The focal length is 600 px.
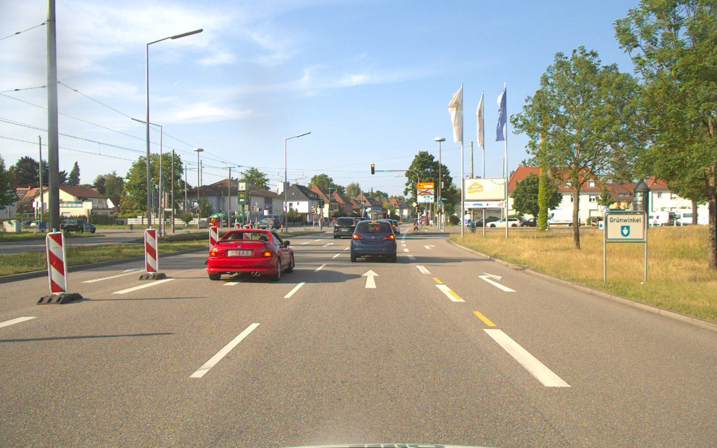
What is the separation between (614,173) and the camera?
29.9 m

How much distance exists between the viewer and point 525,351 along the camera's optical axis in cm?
705

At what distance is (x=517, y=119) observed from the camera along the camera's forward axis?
102 feet

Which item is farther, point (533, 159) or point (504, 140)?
point (504, 140)

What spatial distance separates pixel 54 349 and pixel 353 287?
7.39 metres

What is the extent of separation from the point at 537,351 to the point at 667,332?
108 inches

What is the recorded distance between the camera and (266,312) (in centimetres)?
974

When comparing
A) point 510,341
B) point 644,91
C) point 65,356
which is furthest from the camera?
point 644,91

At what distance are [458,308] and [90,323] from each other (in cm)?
585

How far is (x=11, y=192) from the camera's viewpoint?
77977 millimetres

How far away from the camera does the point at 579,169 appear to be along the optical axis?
89.8 feet

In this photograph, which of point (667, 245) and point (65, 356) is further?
point (667, 245)

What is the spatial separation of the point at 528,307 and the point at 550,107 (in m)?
20.8

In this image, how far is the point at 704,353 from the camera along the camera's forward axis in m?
7.22

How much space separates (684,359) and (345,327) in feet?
14.0

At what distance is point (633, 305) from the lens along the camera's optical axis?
1140cm

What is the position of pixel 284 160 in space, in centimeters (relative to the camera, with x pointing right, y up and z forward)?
(-734, 524, 5539)

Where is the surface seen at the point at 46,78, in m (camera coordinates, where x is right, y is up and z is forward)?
(-10.27, 4.35, 19.47)

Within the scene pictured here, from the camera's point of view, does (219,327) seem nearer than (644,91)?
Yes

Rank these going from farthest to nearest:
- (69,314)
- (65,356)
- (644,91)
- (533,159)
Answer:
1. (533,159)
2. (644,91)
3. (69,314)
4. (65,356)

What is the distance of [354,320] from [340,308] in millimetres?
1188

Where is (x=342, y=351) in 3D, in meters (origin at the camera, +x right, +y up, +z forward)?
(-0.25, -1.42, 6.90)

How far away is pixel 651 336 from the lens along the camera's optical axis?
8.29 m
